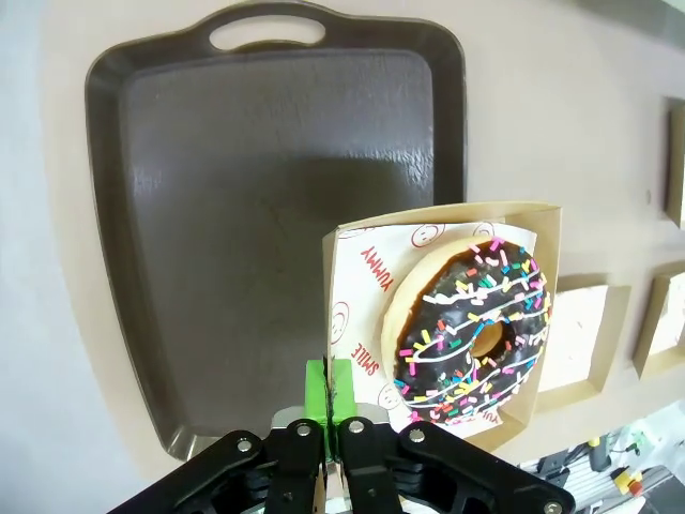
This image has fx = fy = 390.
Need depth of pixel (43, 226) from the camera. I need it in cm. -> 27.9 cm.
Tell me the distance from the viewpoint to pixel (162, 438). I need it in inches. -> 13.1 in.
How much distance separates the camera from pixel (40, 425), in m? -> 0.350 m.
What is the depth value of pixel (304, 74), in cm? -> 26.6 cm.
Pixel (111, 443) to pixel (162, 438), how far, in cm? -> 10.2 cm.
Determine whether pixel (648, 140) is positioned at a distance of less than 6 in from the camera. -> No.
